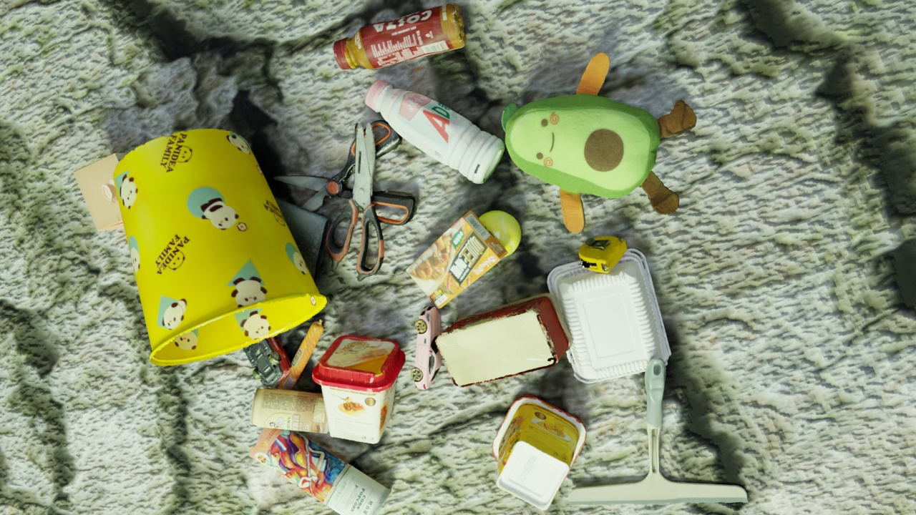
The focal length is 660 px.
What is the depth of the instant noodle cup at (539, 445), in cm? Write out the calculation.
Opposite edges: (556, 408), (511, 494)
True size ≈ 13.3 cm
Size in the image = √((556 - 511)² + (494 - 408)²) = 97 px
Distance = focal length × true size / size in the image = 660 × 13.3 / 97 = 90.5 cm
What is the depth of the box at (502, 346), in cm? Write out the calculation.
Opposite edges: (444, 363), (563, 326)
True size ≈ 16.8 cm
Size in the image = √((563 - 444)² + (363 - 326)²) = 125 px
Distance = focal length × true size / size in the image = 660 × 16.8 / 125 = 88.7 cm
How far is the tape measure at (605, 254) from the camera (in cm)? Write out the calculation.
Opposite edges: (579, 250), (627, 250)
True size ≈ 6.4 cm
Size in the image = 627 - 579 = 48 px
Distance = focal length × true size / size in the image = 660 × 6.4 / 48 = 88.0 cm
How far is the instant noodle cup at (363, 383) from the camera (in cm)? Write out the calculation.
Opposite edges: (358, 335), (358, 441)
True size ≈ 15.4 cm
Size in the image = 441 - 335 = 106 px
Distance = focal length × true size / size in the image = 660 × 15.4 / 106 = 95.9 cm
